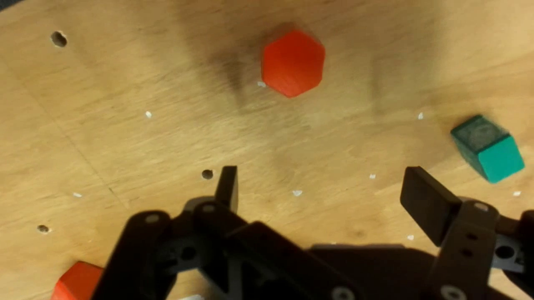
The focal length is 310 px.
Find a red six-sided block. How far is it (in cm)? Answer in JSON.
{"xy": [294, 63], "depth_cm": 17.5}
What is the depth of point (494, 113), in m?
0.23
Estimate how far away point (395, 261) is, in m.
0.09
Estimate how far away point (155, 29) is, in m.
0.19
